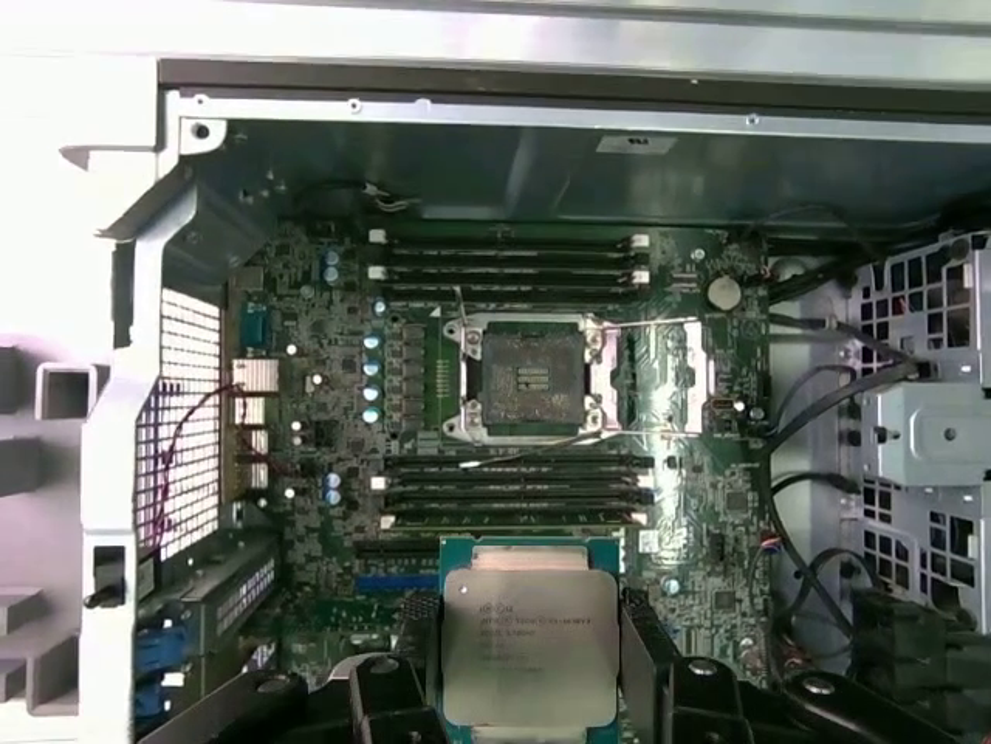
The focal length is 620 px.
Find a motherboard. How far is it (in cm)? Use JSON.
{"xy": [445, 378], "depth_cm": 35.1}
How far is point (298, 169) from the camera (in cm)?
27.5
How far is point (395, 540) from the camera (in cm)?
34.5
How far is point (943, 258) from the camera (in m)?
0.314
